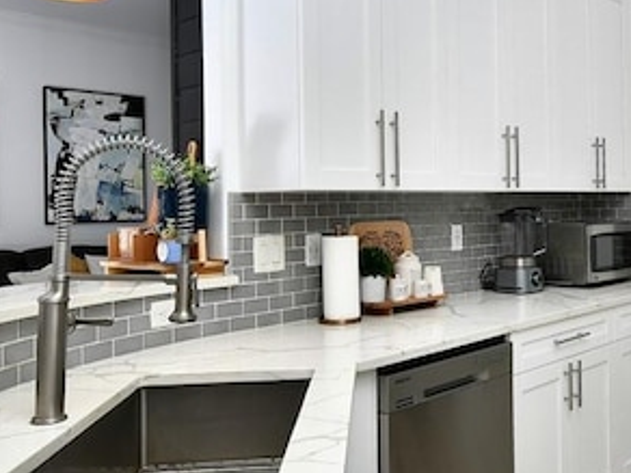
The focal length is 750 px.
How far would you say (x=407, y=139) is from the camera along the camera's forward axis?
252 centimetres

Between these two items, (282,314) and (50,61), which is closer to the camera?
(282,314)

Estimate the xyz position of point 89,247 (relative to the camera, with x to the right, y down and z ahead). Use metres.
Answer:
(-1.87, 0.07, 6.83)

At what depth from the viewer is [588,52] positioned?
329cm

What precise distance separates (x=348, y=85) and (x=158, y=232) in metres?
0.72

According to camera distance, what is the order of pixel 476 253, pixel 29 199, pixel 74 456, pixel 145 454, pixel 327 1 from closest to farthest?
pixel 74 456 → pixel 145 454 → pixel 327 1 → pixel 476 253 → pixel 29 199

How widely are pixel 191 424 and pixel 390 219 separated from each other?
132cm

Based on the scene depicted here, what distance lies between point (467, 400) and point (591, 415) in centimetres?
80

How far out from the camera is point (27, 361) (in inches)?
72.0

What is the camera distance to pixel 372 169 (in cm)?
241

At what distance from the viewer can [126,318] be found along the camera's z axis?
84.5 inches

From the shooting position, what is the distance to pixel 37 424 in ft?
4.92

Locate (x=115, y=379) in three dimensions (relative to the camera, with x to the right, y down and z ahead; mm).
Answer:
(-446, 323, 1869)

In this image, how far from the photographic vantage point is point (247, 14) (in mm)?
2404

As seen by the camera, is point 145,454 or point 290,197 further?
point 290,197

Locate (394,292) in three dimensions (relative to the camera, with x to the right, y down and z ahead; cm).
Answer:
(29, 20, 271)

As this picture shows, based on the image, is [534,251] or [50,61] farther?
[50,61]

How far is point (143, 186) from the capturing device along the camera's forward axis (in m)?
7.23

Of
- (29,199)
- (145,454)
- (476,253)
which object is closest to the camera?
(145,454)

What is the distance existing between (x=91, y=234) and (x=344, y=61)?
5.03 m

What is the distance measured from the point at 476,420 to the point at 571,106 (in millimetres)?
1603

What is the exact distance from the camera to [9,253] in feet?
20.2

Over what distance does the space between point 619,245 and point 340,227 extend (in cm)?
149
